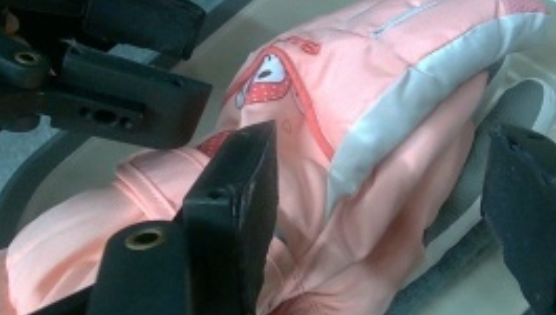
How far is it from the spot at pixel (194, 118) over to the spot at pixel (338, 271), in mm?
~65 mm
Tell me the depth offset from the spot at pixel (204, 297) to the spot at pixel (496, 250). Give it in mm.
~123 mm
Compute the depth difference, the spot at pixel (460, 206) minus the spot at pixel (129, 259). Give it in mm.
~108 mm
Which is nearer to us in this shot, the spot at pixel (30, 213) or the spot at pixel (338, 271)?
The spot at pixel (338, 271)
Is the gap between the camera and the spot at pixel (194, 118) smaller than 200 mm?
Yes
